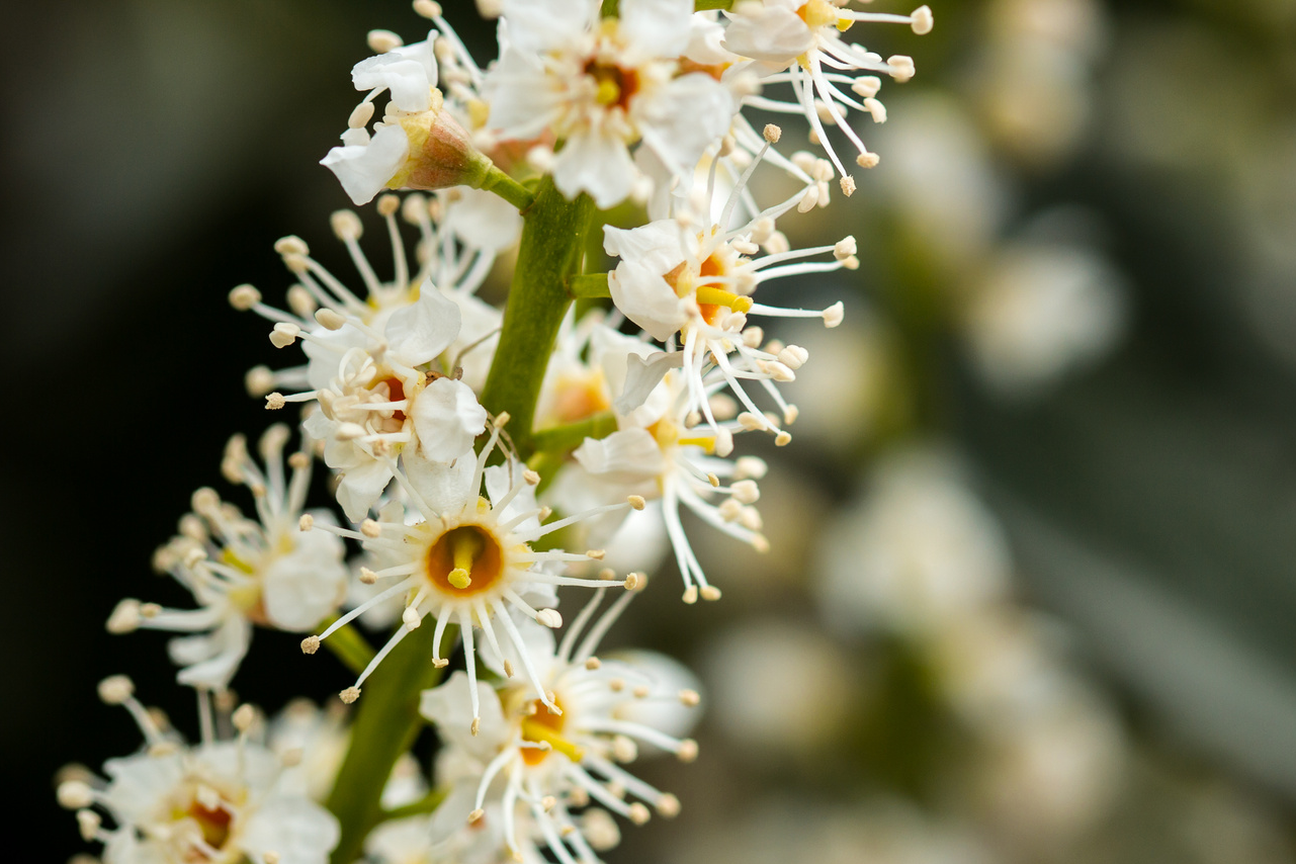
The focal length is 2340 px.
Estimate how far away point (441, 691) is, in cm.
9.9
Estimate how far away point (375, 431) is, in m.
0.094
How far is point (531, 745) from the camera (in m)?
0.100
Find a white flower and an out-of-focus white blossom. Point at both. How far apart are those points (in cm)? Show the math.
White flower: at (563, 744), depth: about 10.2 cm
Out-of-focus white blossom: at (243, 568), depth: about 10.5 cm
Offset across the image: about 1.7 cm
Depth offset = 10.5 - 10.2 = 0.3 cm
Straight-line distance = sqrt(offset across the image^2 + depth offset^2) = sqrt(1.7^2 + 0.3^2) = 1.7 cm
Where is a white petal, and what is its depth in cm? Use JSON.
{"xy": [290, 838], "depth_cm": 9.9}
